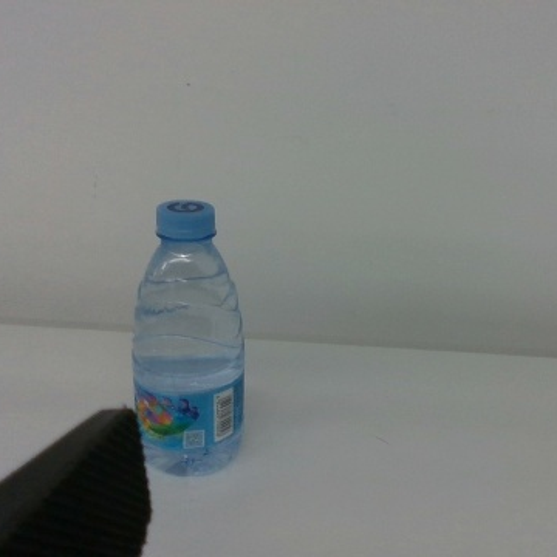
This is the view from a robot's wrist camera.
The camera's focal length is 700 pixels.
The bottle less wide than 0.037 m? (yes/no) No.
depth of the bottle Around 0.416 m.
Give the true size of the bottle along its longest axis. Best guess, 0.167 m.
